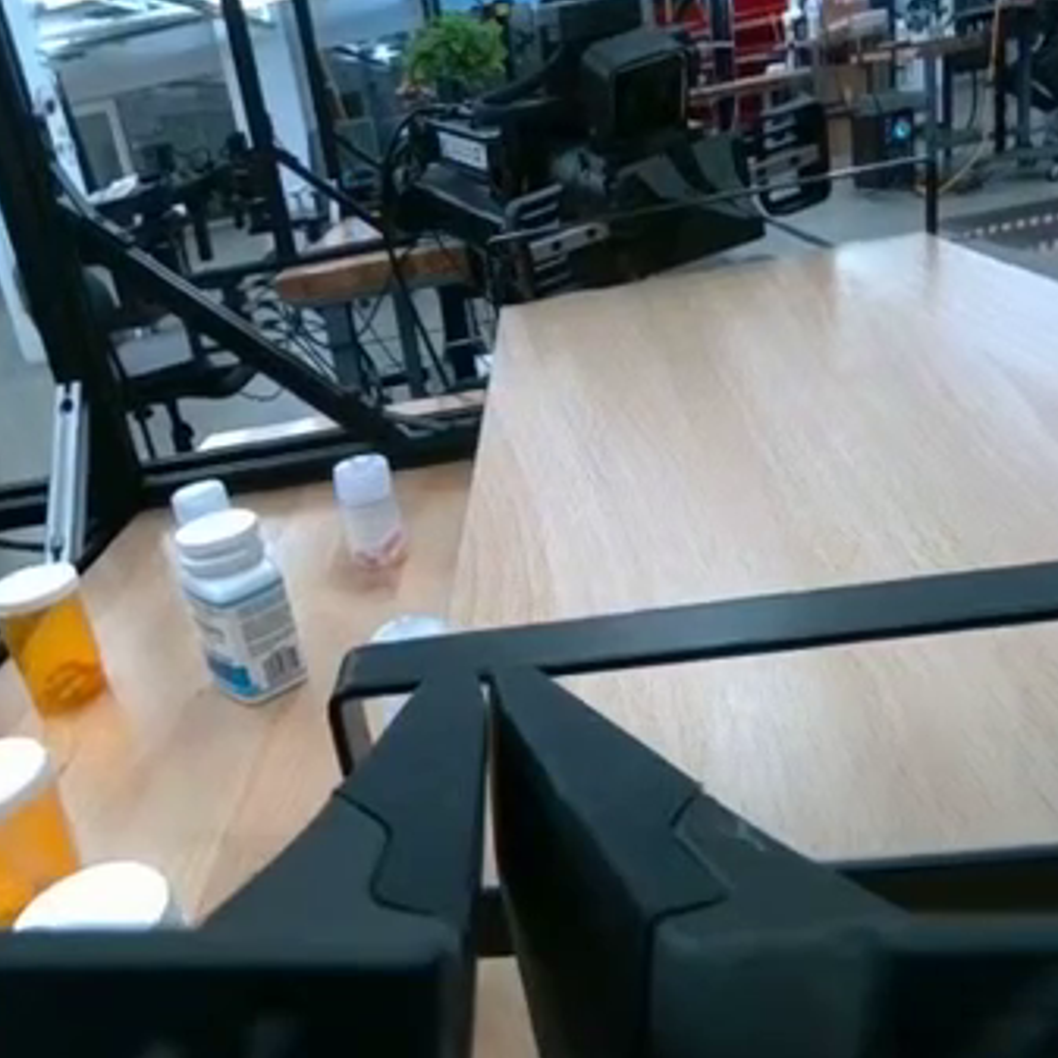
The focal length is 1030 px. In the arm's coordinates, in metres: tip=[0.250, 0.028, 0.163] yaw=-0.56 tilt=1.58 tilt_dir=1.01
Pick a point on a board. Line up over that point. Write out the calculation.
Board: at (912, 444)
Spot straight below the gripper: (551, 936)
Offset right in the image ~ 0.106 m
Offset up in the image ~ 0.140 m
Image right, in the arm's axes = (cos(yaw), sin(yaw)) = (cos(-0.56), sin(-0.56)) = (0.847, -0.531)
Image up, in the arm's axes = (-sin(yaw), cos(yaw)) = (0.531, 0.847)
Move = offset right * image right + offset up * image up = 0.106 * (0.847, -0.531) + 0.140 * (0.531, 0.847) = (0.164, 0.062) m
Goal = tip + move = (0.250, 0.028) + (0.164, 0.062) = (0.414, 0.090) m
Distance to move = sqrt(0.164**2 + 0.062**2) = 0.175 m
Lined up before moving (within 0.02 m)? 0.175 >= 0.02, so no
